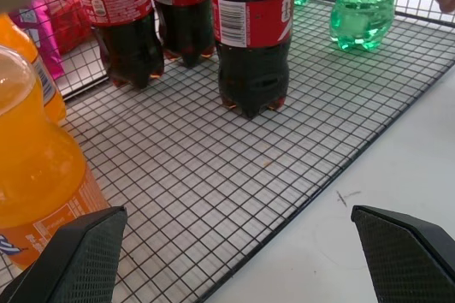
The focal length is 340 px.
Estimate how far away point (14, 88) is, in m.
0.136
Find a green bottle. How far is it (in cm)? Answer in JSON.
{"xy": [363, 11], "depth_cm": 32.7}
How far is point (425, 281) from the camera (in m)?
0.070
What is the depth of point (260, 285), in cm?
19.4
